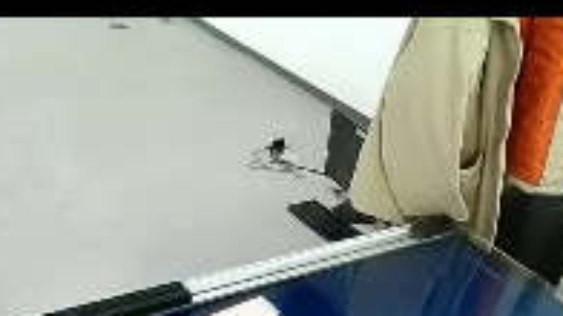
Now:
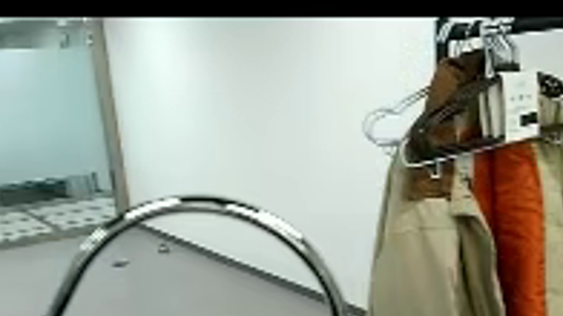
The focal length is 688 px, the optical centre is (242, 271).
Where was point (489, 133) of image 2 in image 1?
out of view
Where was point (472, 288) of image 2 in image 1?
[485, 100]
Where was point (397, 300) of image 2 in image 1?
[410, 98]
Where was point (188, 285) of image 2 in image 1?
[189, 59]
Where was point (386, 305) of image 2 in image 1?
[397, 102]
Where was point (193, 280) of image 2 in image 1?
[195, 54]
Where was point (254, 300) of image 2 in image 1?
[254, 86]
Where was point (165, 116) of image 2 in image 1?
out of view
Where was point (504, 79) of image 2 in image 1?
out of view
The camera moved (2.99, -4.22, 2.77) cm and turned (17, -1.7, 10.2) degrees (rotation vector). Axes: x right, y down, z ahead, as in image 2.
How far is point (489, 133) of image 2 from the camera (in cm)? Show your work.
In image 1: out of view, so can't triangulate
Estimated depth: about 119.5 cm
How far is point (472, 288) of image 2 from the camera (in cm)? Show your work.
In image 1: (485, 100)
Lens distortion: small
Without the rotation = (485, 100) rotated by (-17, 1.7, -10.2) degrees = (483, 265)
Disparity in y = 265 - 288 = -23 px
Pixels from centre = 265 - 271 = -6 px
Depth = (focal length * move down - pixels from centre * move ahead) / disparity = (688 * (-4.22) - (-6) * 2.77) / (-23) = (-2903.36 - (-16.62)) / (-23) = -2886.74 / (-23) = 125.5 cm
